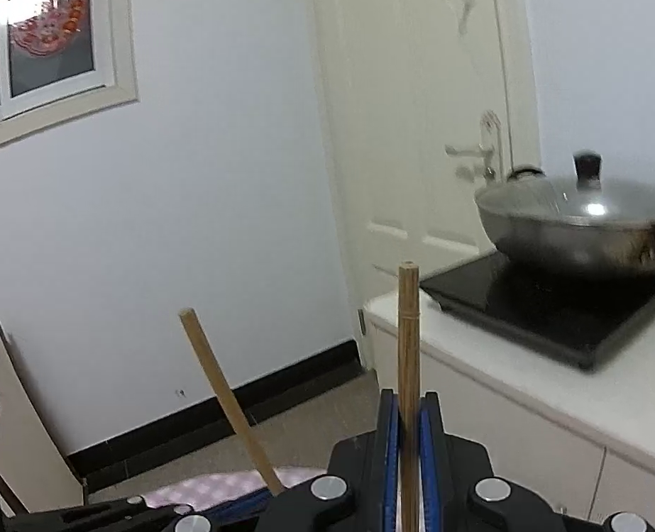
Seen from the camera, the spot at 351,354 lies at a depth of 192.4 centimeters.
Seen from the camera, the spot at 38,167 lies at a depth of 125.7 centimeters.
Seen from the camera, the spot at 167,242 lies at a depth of 151.5 centimeters.
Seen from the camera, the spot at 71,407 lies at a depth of 144.6 centimeters.
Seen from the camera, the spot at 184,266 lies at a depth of 155.9 centimeters.
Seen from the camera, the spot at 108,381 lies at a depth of 150.5 centimeters.
